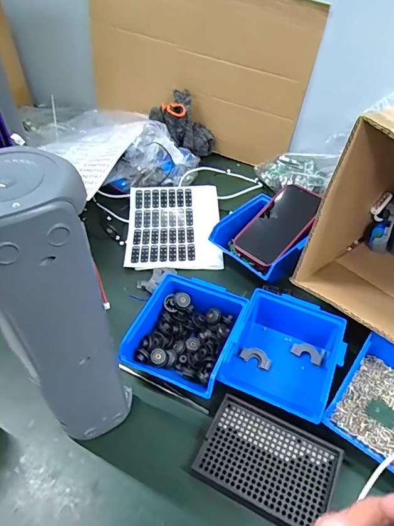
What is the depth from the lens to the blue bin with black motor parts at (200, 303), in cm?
47.6
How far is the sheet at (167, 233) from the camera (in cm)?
65.2
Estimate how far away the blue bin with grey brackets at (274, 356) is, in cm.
45.9
